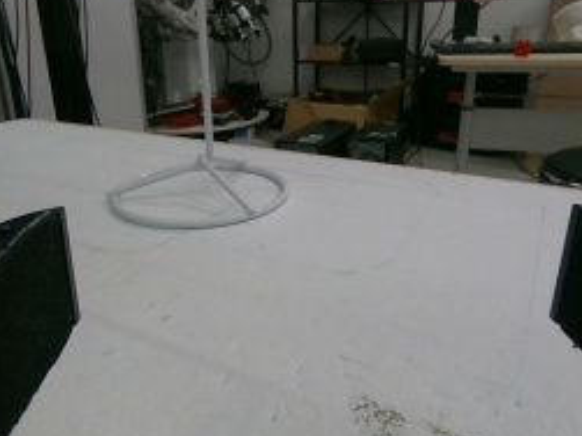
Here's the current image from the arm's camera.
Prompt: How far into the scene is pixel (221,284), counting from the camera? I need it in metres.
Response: 0.26 m

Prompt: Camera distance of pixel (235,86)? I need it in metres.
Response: 2.90 m

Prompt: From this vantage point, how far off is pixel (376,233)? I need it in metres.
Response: 0.32 m

